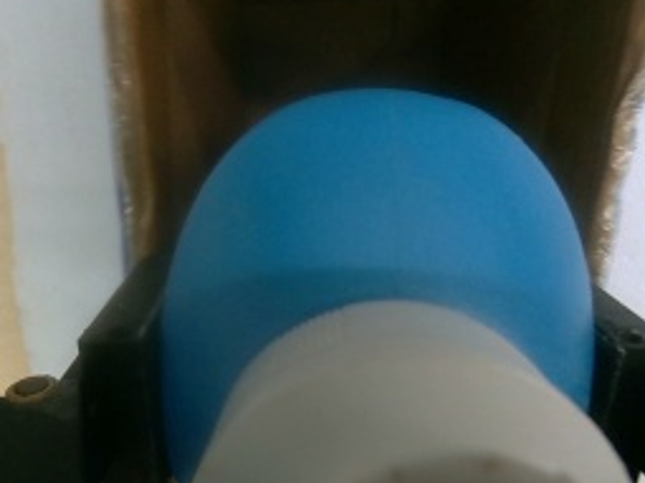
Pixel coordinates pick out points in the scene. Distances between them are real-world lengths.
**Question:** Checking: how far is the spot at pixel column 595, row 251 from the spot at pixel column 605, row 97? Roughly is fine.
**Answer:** 0.03 m.

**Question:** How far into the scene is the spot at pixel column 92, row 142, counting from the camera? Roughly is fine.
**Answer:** 0.27 m.

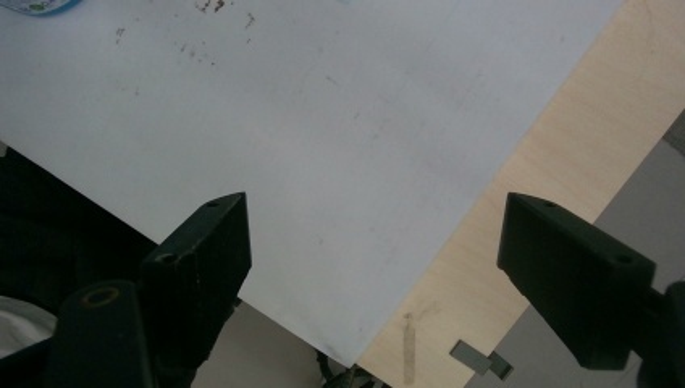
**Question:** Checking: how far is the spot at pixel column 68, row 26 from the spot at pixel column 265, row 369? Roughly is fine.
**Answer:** 1.19 m.

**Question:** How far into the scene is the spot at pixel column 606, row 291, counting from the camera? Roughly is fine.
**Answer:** 0.07 m.

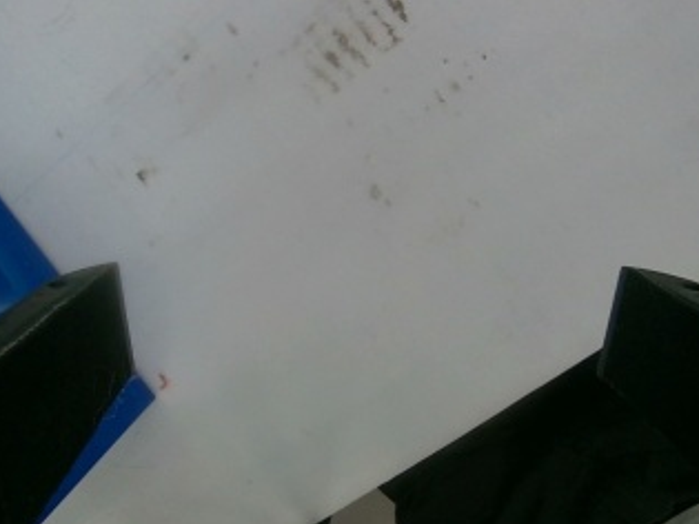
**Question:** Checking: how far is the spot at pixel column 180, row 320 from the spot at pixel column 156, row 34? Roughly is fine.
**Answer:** 0.17 m.

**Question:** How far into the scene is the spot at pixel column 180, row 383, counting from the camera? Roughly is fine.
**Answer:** 0.31 m.

